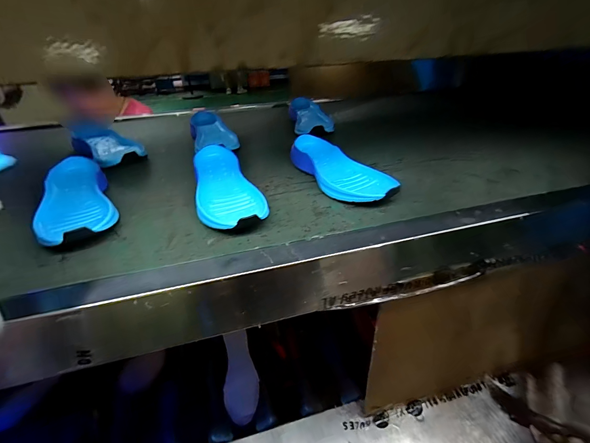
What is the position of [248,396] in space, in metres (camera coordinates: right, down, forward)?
(-0.097, 0.360, 0.624)

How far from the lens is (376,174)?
48.5 centimetres

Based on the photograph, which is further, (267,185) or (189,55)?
(267,185)

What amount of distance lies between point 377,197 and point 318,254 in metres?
0.131

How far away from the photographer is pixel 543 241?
622mm

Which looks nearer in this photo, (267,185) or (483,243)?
(267,185)

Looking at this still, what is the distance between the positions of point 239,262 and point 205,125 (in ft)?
1.522

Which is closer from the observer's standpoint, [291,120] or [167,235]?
[167,235]

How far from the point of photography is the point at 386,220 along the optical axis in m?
0.419

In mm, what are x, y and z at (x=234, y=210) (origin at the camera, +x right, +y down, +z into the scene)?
(-84, -16, 418)

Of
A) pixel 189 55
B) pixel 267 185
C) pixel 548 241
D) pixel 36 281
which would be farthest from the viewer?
pixel 548 241

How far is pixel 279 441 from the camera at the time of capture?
53.9 cm

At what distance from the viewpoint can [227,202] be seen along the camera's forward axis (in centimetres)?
43.5

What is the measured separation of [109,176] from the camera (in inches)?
22.03

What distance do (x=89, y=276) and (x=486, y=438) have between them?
0.663m

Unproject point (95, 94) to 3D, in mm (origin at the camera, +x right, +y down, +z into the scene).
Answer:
(-738, -471, 1102)

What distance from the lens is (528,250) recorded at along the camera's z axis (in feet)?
2.154

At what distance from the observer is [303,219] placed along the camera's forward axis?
42.7 centimetres

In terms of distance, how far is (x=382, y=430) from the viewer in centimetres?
53.8

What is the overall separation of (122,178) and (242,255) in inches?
14.10

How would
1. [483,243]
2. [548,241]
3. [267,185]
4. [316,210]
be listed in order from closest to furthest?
[316,210] < [267,185] < [548,241] < [483,243]

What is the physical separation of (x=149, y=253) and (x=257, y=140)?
53.5 cm

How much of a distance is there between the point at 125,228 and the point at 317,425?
0.480 meters
